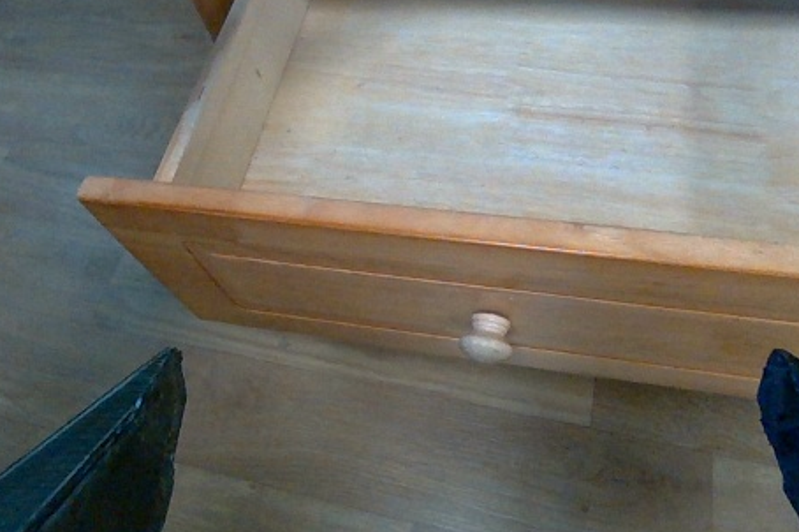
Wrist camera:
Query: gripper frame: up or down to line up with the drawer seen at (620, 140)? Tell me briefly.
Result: Move the gripper down.
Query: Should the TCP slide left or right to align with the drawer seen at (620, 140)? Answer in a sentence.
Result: Relative to the gripper, the drawer seen at (620, 140) is on the right.
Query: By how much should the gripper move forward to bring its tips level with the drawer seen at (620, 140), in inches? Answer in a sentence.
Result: Counting only the direction the gripper points, the drawer seen at (620, 140) is ahead of the jaw tips by 11.6 in.
